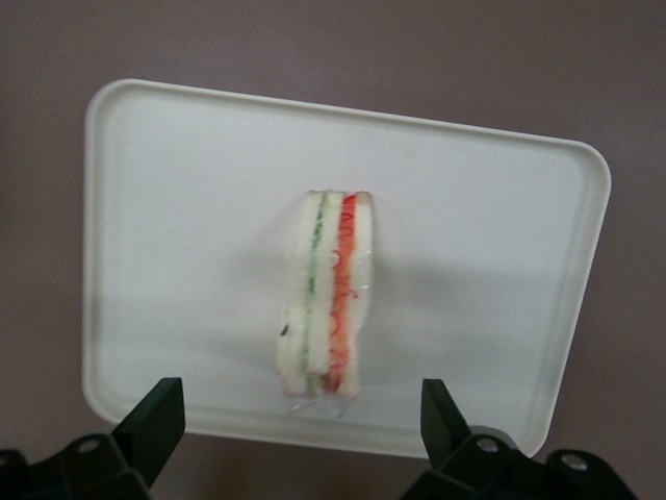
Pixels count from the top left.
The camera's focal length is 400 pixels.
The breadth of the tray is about 0.27 m.
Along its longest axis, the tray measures 0.39 m.
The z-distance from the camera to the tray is 0.30 m.
